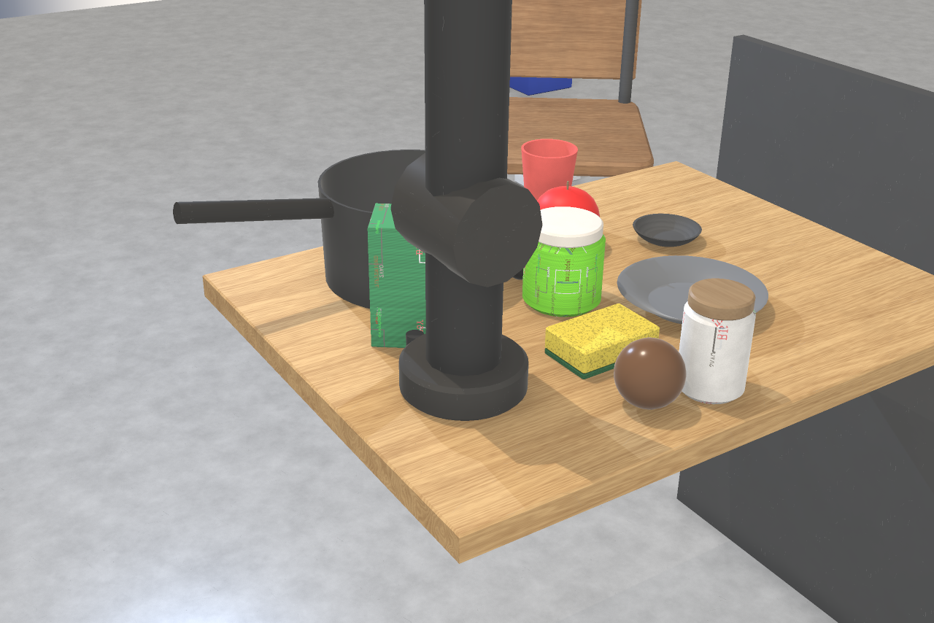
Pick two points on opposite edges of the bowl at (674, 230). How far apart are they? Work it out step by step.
True size ≈ 8.0 cm
Edges: (635, 230), (701, 230)
Apparent size = 701 - 635 = 66 px
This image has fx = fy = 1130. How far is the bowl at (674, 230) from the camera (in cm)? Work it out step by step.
Depth = focal length · true size / apparent size = 1130 · 8.0 / 66 = 137.0 cm
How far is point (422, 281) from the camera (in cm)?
111.8
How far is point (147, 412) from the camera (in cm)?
223.8
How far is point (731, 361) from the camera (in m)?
1.040
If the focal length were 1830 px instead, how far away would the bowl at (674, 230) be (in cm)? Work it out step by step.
Depth = focal length · true size / apparent size = 1830 · 8.0 / 66 = 221.8 cm
